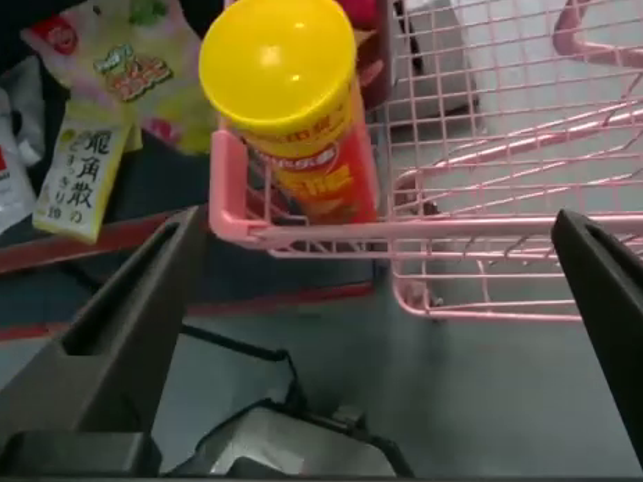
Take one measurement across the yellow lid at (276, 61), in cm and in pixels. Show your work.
Actual size ≈ 6.8 cm
Edge pixels: (200, 61), (354, 61)
Size in pixels = 354 - 200 = 154 px
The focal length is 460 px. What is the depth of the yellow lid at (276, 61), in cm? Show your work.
Distance from the camera = focal length · actual size / size in pixels = 460 · 6.8 / 154 = 20.3 cm
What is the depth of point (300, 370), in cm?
101.3
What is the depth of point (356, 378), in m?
0.97
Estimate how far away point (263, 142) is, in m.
0.21
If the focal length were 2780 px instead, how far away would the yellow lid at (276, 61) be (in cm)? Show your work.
Distance from the camera = focal length · actual size / size in pixels = 2780 · 6.8 / 154 = 122.8 cm
